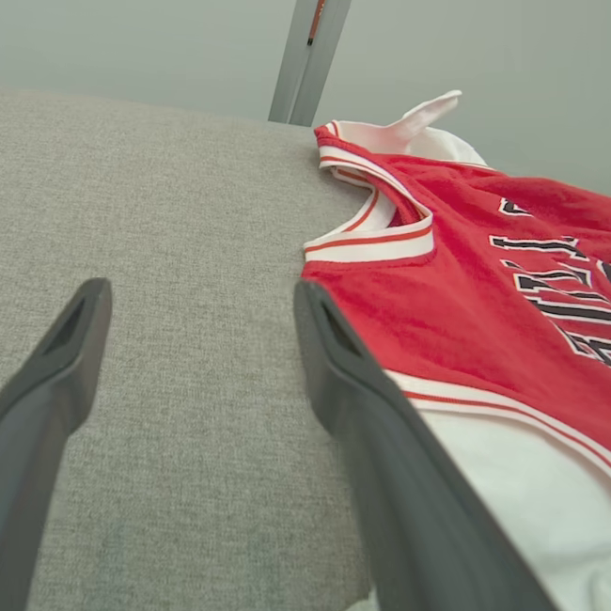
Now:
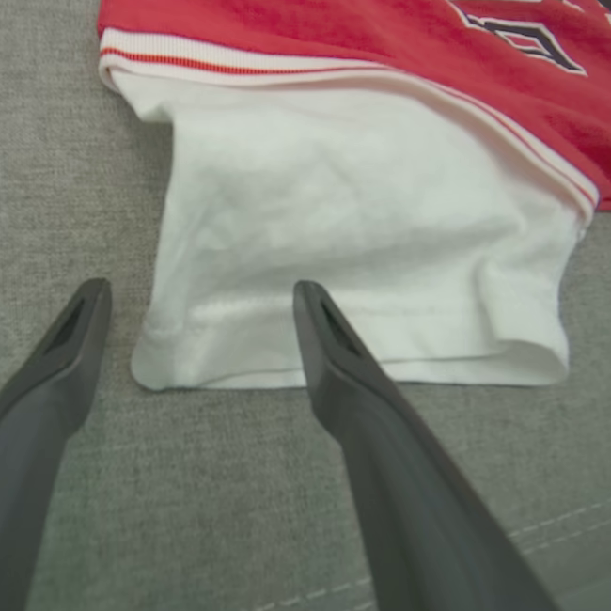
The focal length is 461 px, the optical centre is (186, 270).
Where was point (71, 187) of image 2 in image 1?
[288, 473]
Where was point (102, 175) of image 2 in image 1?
[308, 465]
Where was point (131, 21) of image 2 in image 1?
hidden
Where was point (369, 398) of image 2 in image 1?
on the gripper
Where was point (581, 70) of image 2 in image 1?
out of view
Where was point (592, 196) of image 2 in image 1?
out of view
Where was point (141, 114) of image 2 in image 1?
hidden
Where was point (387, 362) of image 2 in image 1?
out of view
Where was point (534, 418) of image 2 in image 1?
out of view
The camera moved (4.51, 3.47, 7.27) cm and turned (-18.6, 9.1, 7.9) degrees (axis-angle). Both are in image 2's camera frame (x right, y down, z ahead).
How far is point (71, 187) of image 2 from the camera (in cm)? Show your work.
Match in image 1: (288, 473)
Lens distortion: small
Without the rotation = (288, 473) rotated by (18.6, -9.1, -7.9) degrees = (222, 300)
Disparity in x = 222 - 71 = 151 px
Pixels from centre = 222 - 186 = 36 px
Depth = (focal length × move right - pixels from centre × move ahead) / disparity = (461 × 4.51 - 36 × 7.27) / 151 = (2079.11 - 261.72) / 151 = 1817.39 / 151 = 12.0 cm
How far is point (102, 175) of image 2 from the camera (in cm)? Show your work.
Match in image 1: (308, 465)
Lens distortion: small
Without the rotation = (308, 465) rotated by (18.6, -9.1, -7.9) degrees = (239, 290)
Disparity in x = 239 - 102 = 137 px
Pixels from centre = 239 - 186 = 53 px
Depth = (focal length × move right - pixels from centre × move ahead) / disparity = (461 × 4.51 - 53 × 7.27) / 137 = (2079.11 - 385.31) / 137 = 1693.8 / 137 = 12.4 cm
